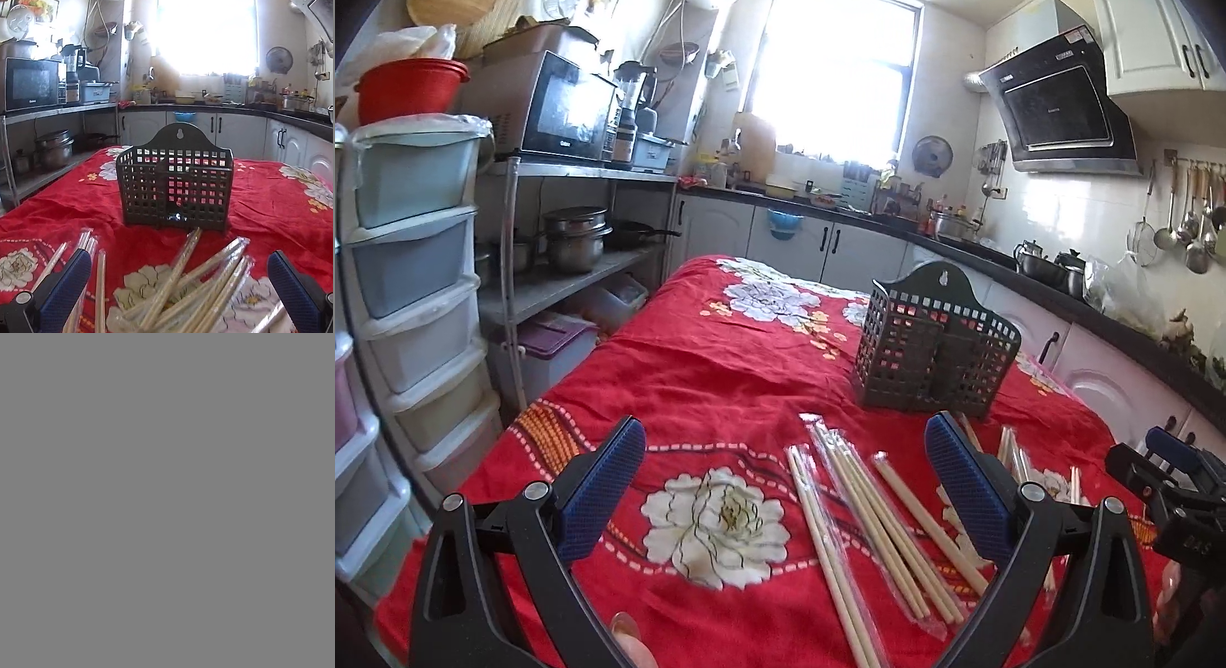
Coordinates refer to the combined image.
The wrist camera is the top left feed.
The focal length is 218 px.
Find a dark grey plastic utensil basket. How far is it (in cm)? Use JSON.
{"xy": [176, 190], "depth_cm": 33.0}
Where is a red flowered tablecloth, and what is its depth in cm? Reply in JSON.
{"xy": [305, 221], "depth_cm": 33.2}
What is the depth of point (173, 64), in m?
2.053
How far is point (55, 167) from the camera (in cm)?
112.0
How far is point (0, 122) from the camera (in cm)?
63.9
